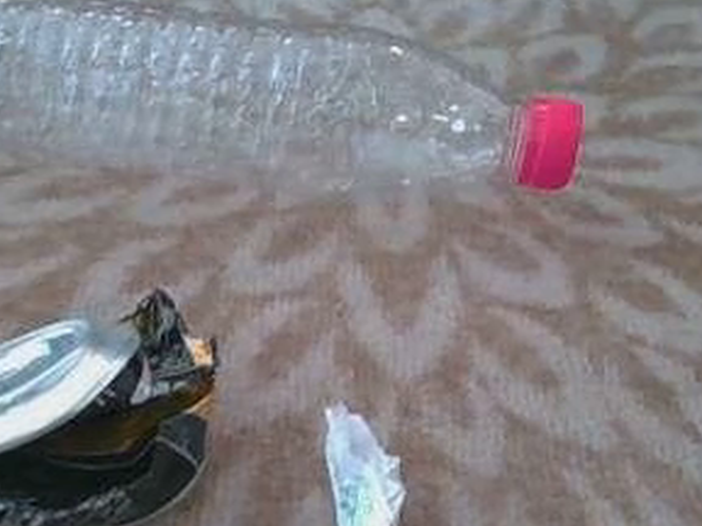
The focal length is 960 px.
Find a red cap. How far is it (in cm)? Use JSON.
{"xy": [552, 120], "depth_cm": 33.1}
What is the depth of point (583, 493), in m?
0.272
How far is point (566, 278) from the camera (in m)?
0.341
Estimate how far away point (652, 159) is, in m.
0.398
